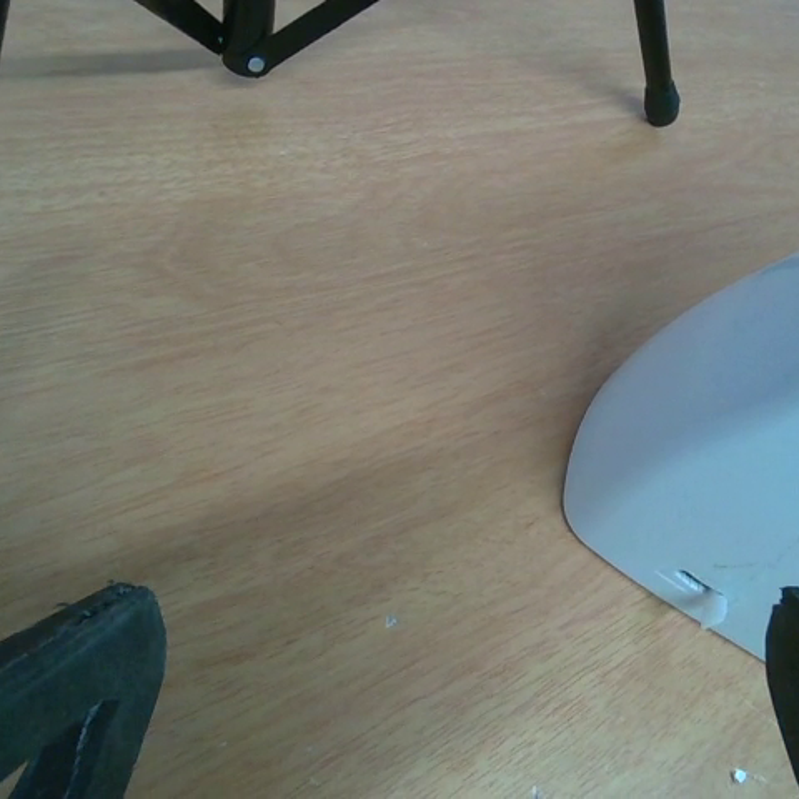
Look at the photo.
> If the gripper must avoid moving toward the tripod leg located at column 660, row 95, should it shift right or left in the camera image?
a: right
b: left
b
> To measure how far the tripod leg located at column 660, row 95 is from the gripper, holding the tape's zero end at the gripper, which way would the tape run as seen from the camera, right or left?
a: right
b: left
a
